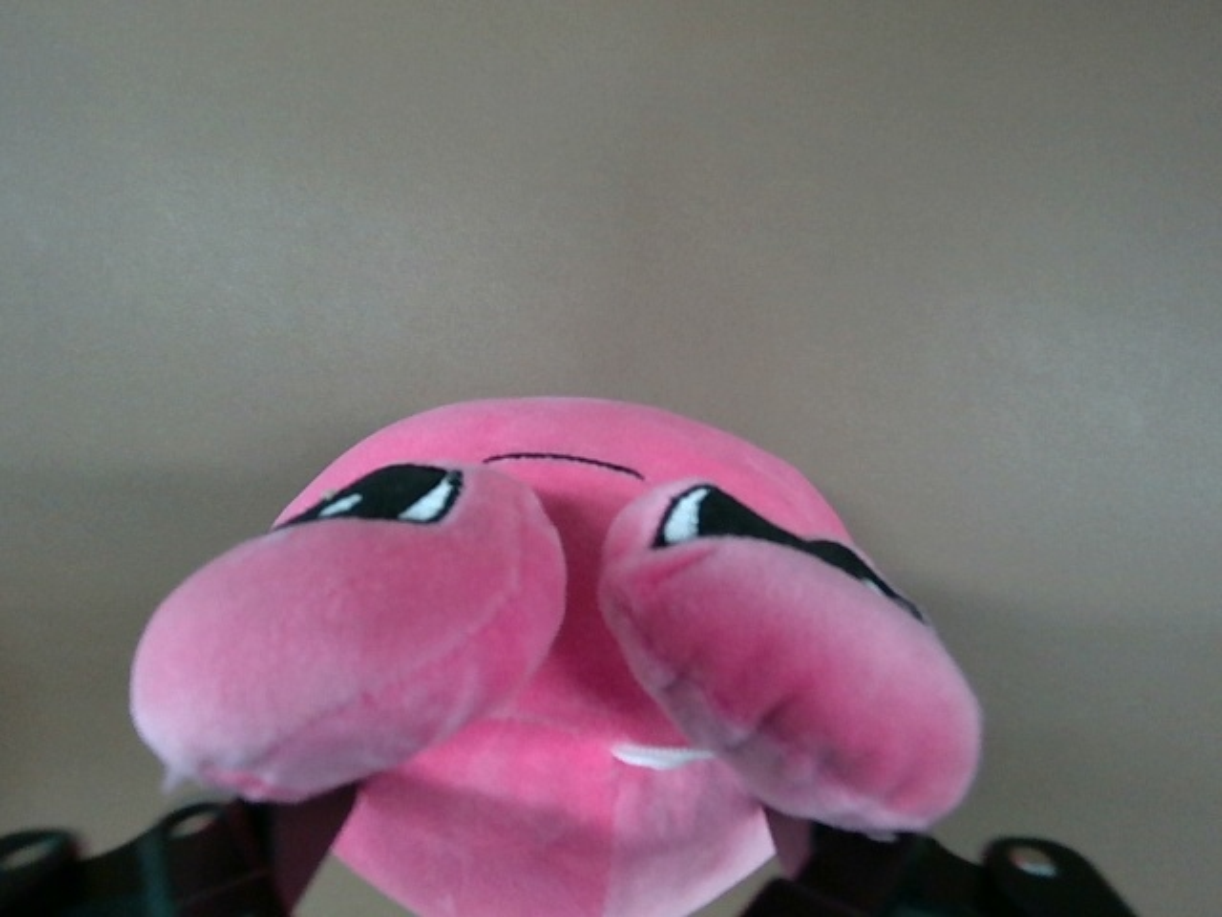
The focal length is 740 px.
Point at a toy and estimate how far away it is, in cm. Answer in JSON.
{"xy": [579, 629], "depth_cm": 13.9}
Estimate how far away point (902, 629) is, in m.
0.12
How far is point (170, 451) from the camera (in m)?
0.28
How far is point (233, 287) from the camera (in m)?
0.28
